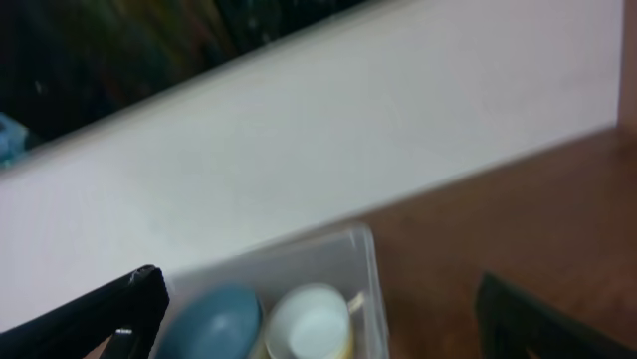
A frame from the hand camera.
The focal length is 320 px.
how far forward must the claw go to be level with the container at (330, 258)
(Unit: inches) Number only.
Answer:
12.3
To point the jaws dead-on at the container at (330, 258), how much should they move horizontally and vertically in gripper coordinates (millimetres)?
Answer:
right 20, down 234
